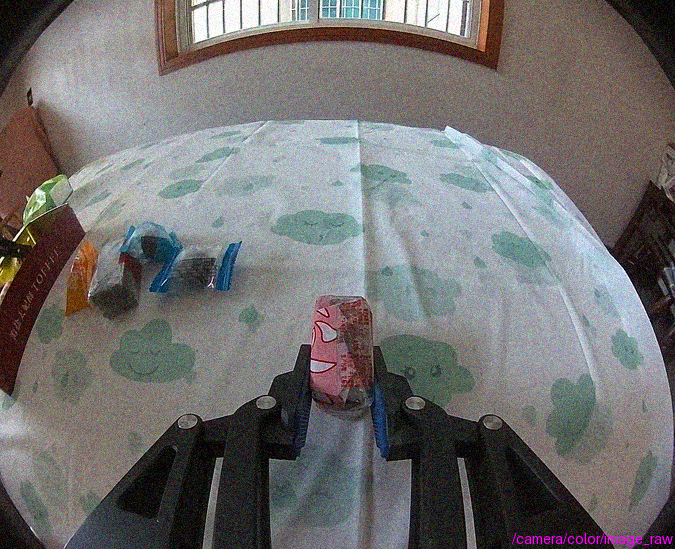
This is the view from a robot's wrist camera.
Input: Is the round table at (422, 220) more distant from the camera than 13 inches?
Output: No
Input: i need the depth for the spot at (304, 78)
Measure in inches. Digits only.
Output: 32
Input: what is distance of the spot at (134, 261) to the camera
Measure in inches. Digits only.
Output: 6
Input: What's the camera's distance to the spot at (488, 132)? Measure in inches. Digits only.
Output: 34
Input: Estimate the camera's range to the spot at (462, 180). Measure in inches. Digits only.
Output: 11
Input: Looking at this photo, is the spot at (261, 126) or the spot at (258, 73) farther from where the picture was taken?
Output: spot at (258, 73)
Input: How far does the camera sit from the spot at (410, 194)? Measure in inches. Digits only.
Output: 9
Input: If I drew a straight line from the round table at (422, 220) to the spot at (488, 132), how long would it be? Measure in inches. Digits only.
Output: 43
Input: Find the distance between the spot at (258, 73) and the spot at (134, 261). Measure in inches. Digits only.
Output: 44
